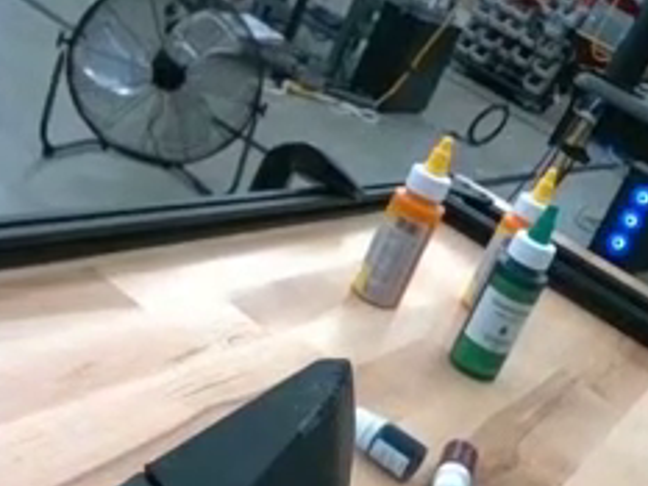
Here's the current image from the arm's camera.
camera to the surface at (x=140, y=65) distance pls
No need to be exact. Don't use digits.
two thousand seven hundred ninety-five millimetres
How far is the surface at (x=396, y=40) from me, looking through this camera? No need to be exact. Don't use digits.
four thousand one hundred twelve millimetres
From where the camera is, is the surface at (x=540, y=45) the more distant one compared to the surface at (x=574, y=284)?
yep
How far is the surface at (x=574, y=284) from the surface at (x=396, y=40)? No need to be exact. Don't use digits.
three thousand four hundred one millimetres
